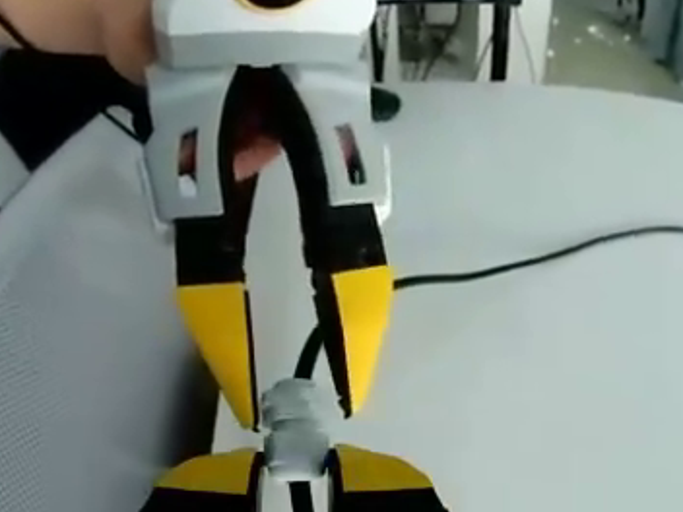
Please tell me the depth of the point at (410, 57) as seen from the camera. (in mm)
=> I'd say 2229 millimetres.
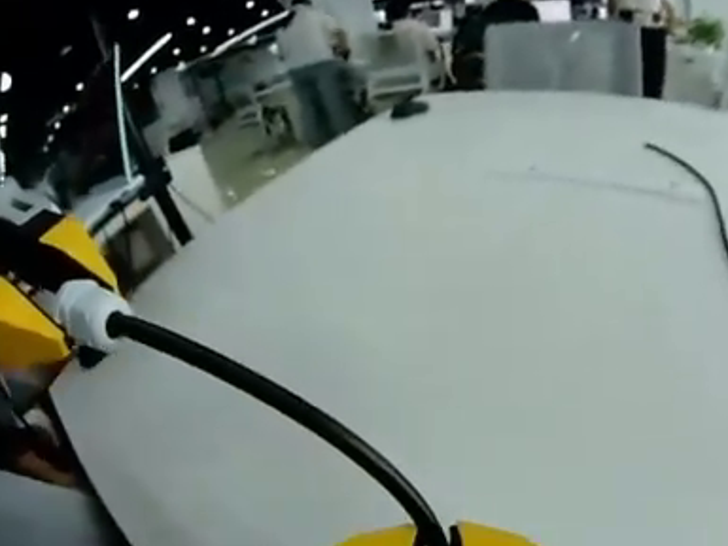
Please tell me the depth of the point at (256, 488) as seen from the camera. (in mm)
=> I'd say 234 millimetres.
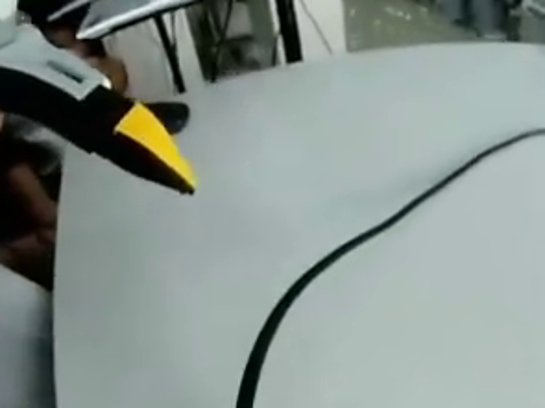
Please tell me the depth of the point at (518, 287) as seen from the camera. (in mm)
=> I'd say 253 millimetres.
